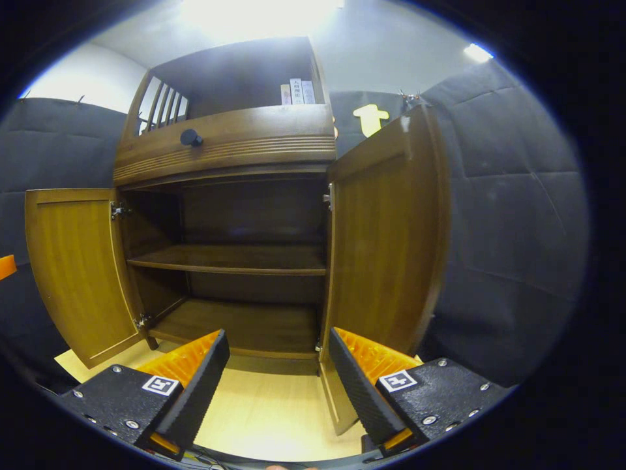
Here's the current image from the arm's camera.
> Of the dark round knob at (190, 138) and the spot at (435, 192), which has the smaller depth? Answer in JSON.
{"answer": "spot at (435, 192)"}
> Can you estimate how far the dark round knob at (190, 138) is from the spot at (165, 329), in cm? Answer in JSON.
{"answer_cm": 60.6}
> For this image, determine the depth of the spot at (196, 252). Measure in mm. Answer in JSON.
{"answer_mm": 504}
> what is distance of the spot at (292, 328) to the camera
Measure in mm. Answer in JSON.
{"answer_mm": 564}
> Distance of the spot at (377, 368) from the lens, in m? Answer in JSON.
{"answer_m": 0.085}
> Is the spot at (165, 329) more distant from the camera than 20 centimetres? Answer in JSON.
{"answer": true}
